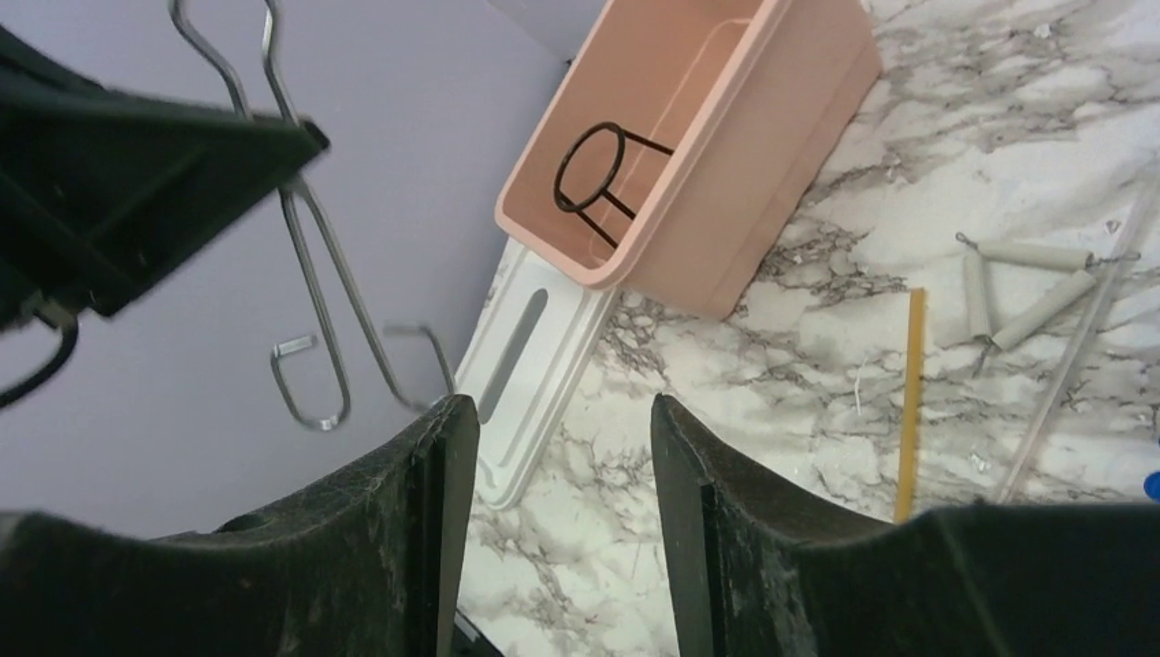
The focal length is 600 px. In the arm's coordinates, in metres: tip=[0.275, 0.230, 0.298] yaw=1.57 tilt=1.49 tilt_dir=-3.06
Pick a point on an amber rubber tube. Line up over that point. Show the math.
Amber rubber tube: pixel (907, 451)
Where the gripper would land: (962, 570)
Gap right in the image ~ -0.006 m
Gap up in the image ~ 0.068 m
Image right, in the arm's axes = (cos(yaw), sin(yaw)) = (cos(1.57), sin(1.57)) = (0.001, 1.000)
Image up, in the arm's axes = (-sin(yaw), cos(yaw)) = (-1.000, 0.001)
Move = gap right * image right + gap up * image up = -0.006 * (0.001, 1.000) + 0.068 * (-1.000, 0.001) = (-0.068, -0.006) m
Goal = tip + move = (0.275, 0.230) + (-0.068, -0.006) = (0.207, 0.224) m
Distance to move = sqrt((-0.068)**2 + (-0.006)**2) = 0.068 m
Lined up already (within 0.02 m)? 0.068 >= 0.02, so no
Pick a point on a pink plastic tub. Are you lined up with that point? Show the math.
Pink plastic tub: pixel (735, 78)
Where the gripper would land: (962, 570)
Gap right in the image ~ 0.008 m (as if seen from straight overhead; perspective puts the point's pixel left of the landing spot)
Gap up in the image ~ 0.266 m
Image right, in the arm's axes = (cos(yaw), sin(yaw)) = (cos(1.57), sin(1.57)) = (0.001, 1.000)
Image up, in the arm's axes = (-sin(yaw), cos(yaw)) = (-1.000, 0.001)
Move = gap right * image right + gap up * image up = 0.008 * (0.001, 1.000) + 0.266 * (-1.000, 0.001) = (-0.266, 0.008) m
Goal = tip + move = (0.275, 0.230) + (-0.266, 0.008) = (0.009, 0.238) m
Distance to move = sqrt((-0.266)**2 + 0.008**2) = 0.266 m
Lined up (within 0.02 m)? 0.266 >= 0.02, so no
